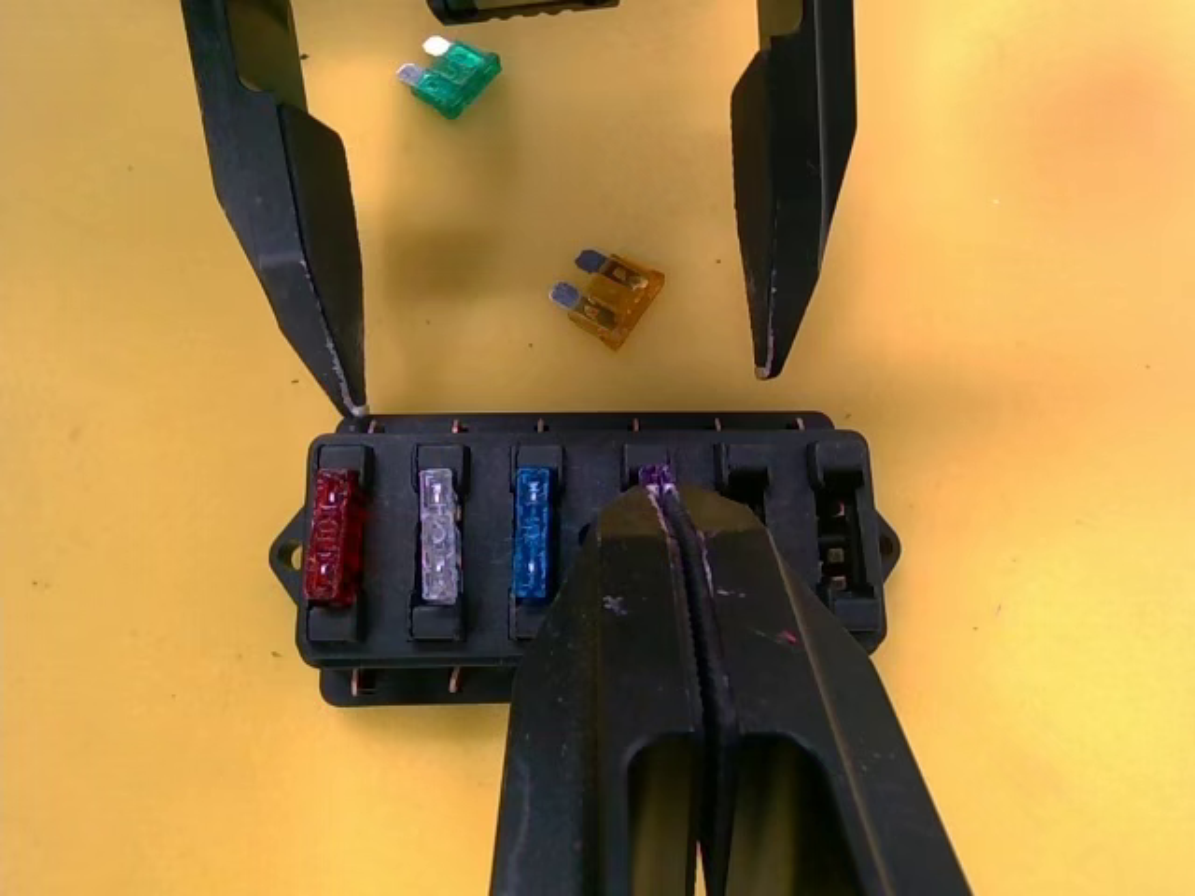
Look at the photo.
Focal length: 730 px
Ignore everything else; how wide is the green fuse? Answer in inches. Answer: 0.6 inches
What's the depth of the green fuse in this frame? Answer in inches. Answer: 6.1 inches
